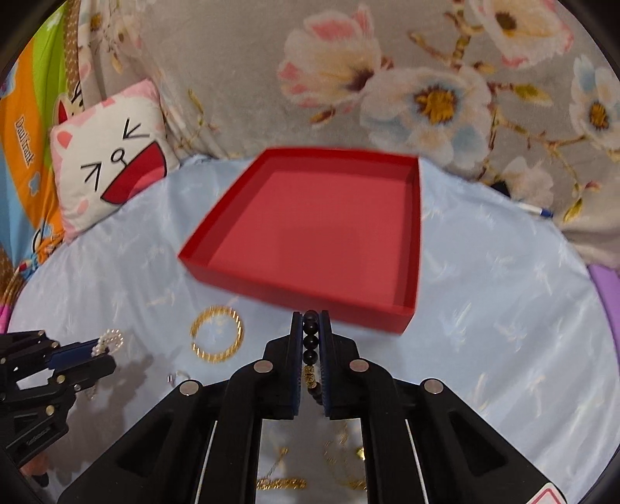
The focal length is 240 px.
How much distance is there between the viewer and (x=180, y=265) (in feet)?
0.95

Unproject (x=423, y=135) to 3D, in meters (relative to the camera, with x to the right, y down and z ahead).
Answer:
(0.185, -0.205, 0.326)

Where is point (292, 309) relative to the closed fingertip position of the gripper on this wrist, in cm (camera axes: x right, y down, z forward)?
(-1.9, 1.0, 9.8)

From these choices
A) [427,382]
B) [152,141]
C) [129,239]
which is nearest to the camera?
[427,382]

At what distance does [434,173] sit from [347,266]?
0.23 m

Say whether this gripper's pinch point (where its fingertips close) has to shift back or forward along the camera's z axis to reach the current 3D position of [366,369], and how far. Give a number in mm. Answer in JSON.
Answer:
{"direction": "back", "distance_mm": 53}

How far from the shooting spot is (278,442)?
147mm

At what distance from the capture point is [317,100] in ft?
1.13

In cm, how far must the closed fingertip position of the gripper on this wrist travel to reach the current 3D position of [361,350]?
9.4

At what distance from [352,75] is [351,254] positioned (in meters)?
0.28

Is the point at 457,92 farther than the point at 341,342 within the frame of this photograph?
Yes

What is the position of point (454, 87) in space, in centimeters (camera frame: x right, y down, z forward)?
(20.6, -24.9, 23.2)

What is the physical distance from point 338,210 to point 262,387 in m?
0.27

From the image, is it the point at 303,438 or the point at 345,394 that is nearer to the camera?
the point at 345,394

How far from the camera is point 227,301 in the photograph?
24.7 cm

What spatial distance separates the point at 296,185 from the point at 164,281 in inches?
9.47

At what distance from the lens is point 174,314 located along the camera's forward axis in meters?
0.24

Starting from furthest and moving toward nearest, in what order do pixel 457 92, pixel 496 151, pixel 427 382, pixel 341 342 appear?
pixel 496 151
pixel 457 92
pixel 341 342
pixel 427 382

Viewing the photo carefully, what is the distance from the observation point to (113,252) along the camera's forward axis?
1.048 feet

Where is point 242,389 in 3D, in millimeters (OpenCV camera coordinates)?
(-22, 41, 67)

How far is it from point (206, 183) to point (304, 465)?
1.502 feet

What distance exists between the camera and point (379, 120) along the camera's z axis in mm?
339

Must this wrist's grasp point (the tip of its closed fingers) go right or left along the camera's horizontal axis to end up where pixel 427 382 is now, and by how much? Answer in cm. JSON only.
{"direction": "right", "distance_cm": 3.7}

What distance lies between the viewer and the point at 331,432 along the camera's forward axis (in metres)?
0.15

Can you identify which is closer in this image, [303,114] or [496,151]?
[496,151]

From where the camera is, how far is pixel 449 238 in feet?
0.88

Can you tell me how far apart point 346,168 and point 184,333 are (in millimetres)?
317
